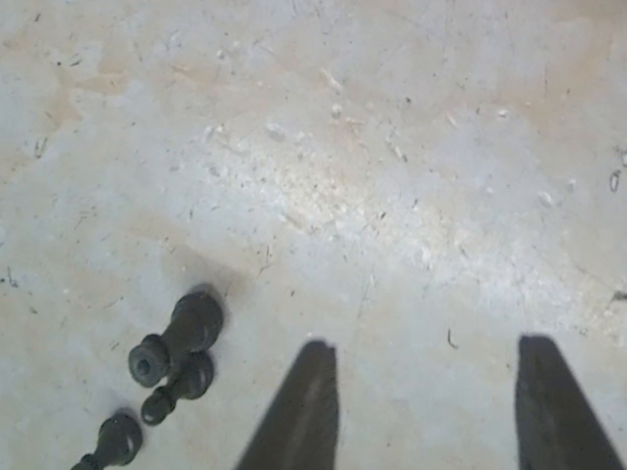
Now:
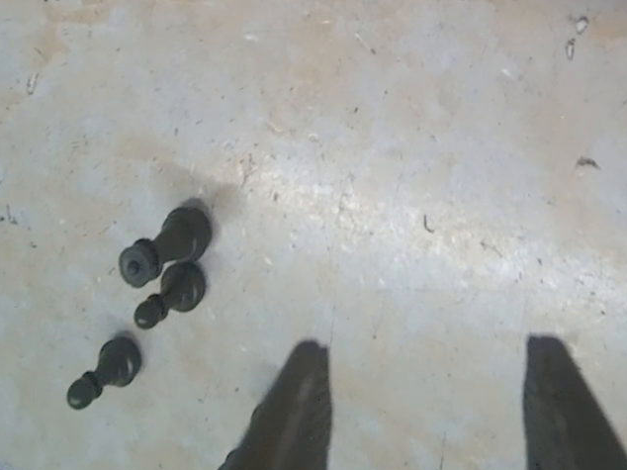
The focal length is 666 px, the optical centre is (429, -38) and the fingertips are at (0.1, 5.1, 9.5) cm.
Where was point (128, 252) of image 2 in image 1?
[137, 350]
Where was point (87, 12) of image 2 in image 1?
[102, 81]
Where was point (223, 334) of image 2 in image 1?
[230, 424]
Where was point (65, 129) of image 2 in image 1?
[74, 197]
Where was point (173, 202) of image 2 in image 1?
[184, 286]
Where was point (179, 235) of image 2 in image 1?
[190, 325]
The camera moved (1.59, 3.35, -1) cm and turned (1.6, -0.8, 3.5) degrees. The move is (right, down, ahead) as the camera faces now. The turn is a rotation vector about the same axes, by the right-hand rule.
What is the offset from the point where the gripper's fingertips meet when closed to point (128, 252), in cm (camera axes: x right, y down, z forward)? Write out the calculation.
In image 1: (137, 350)
Lens distortion: small
Without the rotation = (137, 350) rotated by (-1.6, 0.8, -3.5) degrees = (168, 390)
Parallax in y = 390 - 252 = 138 px
Pixels from centre = 390 - (-38) = 428 px
Depth = (focal length * move down - pixels from centre * move ahead) / parallax = (666 * 3.35 - 428 * (-1)) / 138 = (2231.1 - (-428)) / 138 = 2659.1 / 138 = 19.3 cm
Right of the camera ≈ -8.8 cm
Down from the camera ≈ 7.8 cm
From the fingertips = (right, down, depth) - fingertips = (-8.8, 7.8, 19.3) - (0.1, 5.1, 9.5) = (-8.9, 2.7, 9.8) cm
Would closing now pinch that exact spot? no
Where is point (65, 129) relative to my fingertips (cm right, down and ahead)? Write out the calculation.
In image 1: (74, 197)
Lens distortion: small
Without the rotation = (74, 197) rotated by (-1.6, 0.8, -3.5) degrees = (98, 237)
Parallax in y = 237 - 129 = 108 px
Pixels from centre = 237 - (-38) = 275 px
Depth = (focal length * move down - pixels from centre * move ahead) / parallax = (666 * 3.35 - 275 * (-1)) / 108 = (2231.1 - (-275)) / 108 = 2506.1 / 108 = 23.2 cm
Right of the camera ≈ -12.7 cm
Down from the camera ≈ 5.4 cm
From the fingertips = (right, down, depth) - fingertips = (-12.7, 5.4, 23.2) - (0.1, 5.1, 9.5) = (-12.8, 0.3, 13.7) cm
Would closing now pinch that exact spot? no
